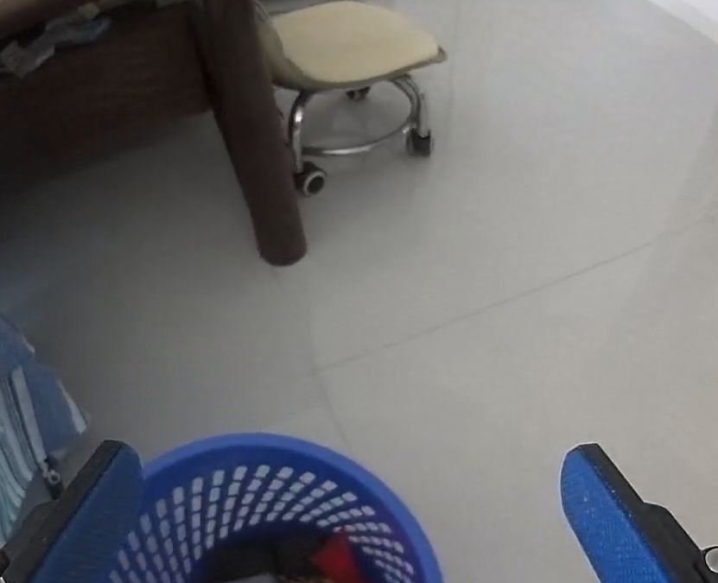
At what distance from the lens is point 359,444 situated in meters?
0.62

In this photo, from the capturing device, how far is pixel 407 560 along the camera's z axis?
0.34 m

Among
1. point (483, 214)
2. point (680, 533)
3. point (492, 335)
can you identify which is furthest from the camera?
point (483, 214)

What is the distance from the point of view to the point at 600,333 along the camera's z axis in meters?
0.71

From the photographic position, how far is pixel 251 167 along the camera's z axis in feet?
2.17

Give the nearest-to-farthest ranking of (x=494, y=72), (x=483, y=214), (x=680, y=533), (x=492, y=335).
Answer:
(x=680, y=533)
(x=492, y=335)
(x=483, y=214)
(x=494, y=72)

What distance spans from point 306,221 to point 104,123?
0.39 metres

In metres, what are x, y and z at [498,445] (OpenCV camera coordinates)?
(0.168, 0.185, 0.612)

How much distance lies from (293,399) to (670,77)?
1.30m

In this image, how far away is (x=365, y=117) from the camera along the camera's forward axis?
100.7cm

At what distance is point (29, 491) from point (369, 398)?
0.45 metres

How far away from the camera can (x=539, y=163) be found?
3.076 feet

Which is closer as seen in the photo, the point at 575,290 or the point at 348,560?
the point at 348,560

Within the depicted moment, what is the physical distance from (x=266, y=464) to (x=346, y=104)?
83.6 centimetres

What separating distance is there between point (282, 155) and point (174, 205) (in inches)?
11.80

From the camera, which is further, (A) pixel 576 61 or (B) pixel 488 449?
(A) pixel 576 61

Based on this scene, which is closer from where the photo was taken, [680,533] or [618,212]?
[680,533]

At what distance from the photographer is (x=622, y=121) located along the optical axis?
104.2 cm

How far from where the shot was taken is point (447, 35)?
1.27 meters

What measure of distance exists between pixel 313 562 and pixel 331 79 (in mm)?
613

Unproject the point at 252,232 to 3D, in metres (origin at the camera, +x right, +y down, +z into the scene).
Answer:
(-0.168, -0.093, 0.831)

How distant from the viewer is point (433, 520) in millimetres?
559

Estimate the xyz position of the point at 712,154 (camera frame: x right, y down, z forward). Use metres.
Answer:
(0.798, -0.311, 0.987)
